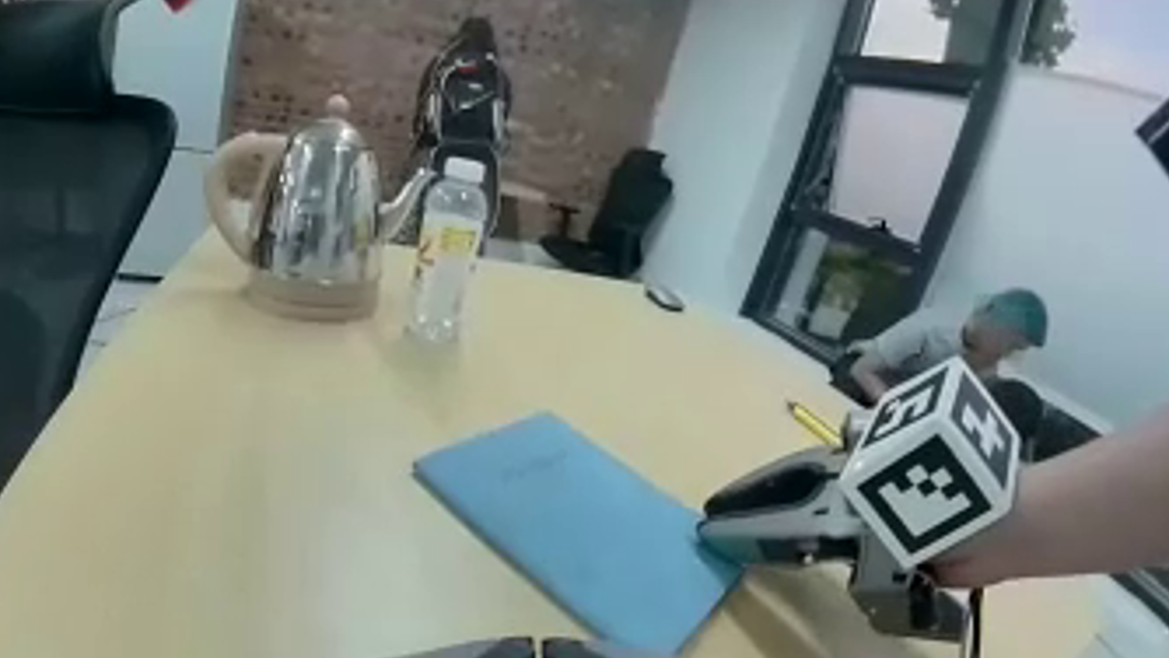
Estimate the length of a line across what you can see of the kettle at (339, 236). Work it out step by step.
Physical size ≈ 21.0 cm
Edges: (291, 136), (373, 307)
Apparent size = √((373 - 291)² + (307 - 136)²) = 190 px
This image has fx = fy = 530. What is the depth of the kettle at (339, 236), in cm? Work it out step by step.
Depth = focal length × physical size / apparent size = 530 × 21.0 / 190 = 58.6 cm
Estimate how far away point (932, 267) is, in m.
1.867
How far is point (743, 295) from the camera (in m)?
2.845
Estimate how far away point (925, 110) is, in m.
1.918
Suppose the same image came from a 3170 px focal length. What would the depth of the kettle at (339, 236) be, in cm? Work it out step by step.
Depth = focal length × physical size / apparent size = 3170 × 21.0 / 190 = 350.4 cm
